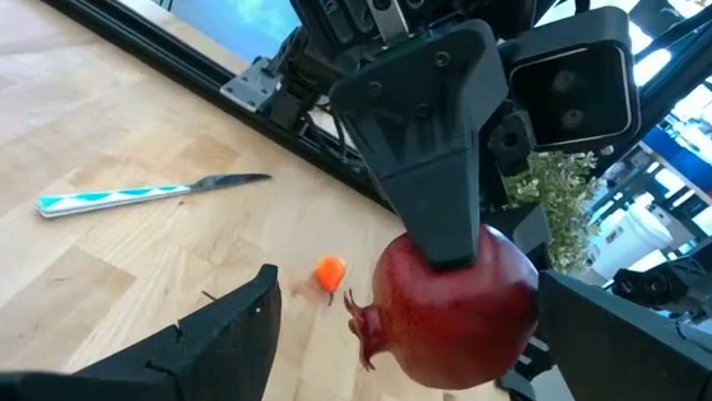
Does the camera see pixel (26, 280) from a shorter distance than the dark red fruit seen at (457, 313)? Yes or no?
No
Tell me the distance between the dark red fruit seen at (457, 313) and pixel (371, 61).
9.9 centimeters
What's the length of the vector from pixel (531, 241) to pixel (708, 60)?
43.0 centimeters
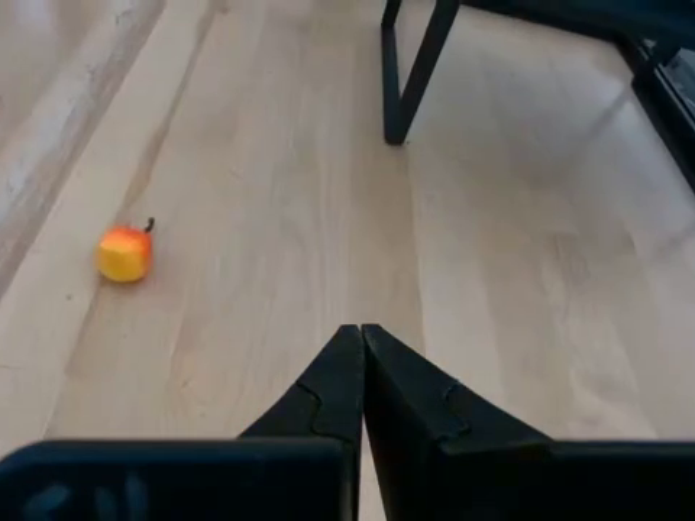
Does the camera see the orange fruit seen at (125, 253) from a shorter distance than pixel (381, 333)? Yes or no?
No
Tell me the distance between pixel (688, 116) and the orange fruit seen at (125, 253).
56.3 centimeters
What's the length of the vector from pixel (93, 158) to pixel (385, 197)?
20.8 centimeters
